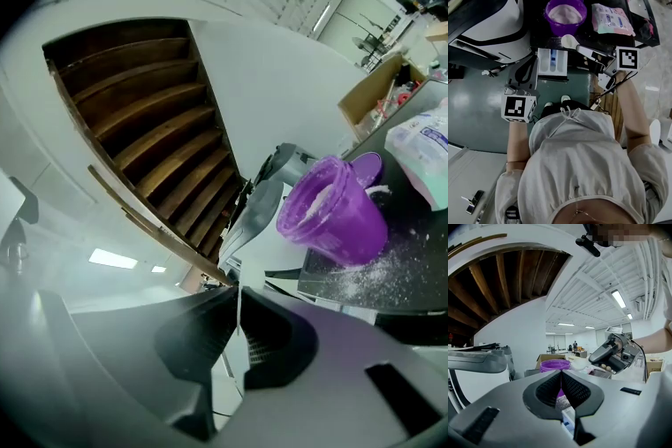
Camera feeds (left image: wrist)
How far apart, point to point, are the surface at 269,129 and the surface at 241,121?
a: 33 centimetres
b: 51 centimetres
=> a
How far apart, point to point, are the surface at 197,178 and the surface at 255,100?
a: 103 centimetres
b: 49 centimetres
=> a
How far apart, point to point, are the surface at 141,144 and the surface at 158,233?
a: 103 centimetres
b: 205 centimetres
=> a
